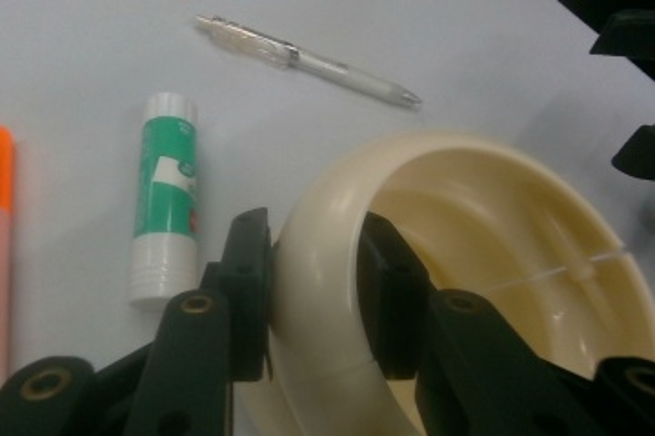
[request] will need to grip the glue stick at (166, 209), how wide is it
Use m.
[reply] The physical width of the glue stick at (166, 209) comes out to 0.023 m.
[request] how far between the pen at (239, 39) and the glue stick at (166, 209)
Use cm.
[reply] The straight-line distance between the pen at (239, 39) and the glue stick at (166, 209) is 12.8 cm.
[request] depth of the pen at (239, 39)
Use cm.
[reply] The pen at (239, 39) is at a depth of 23.2 cm.
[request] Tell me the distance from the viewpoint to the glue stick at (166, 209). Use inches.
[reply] The glue stick at (166, 209) appears at a camera distance of 6.2 in.
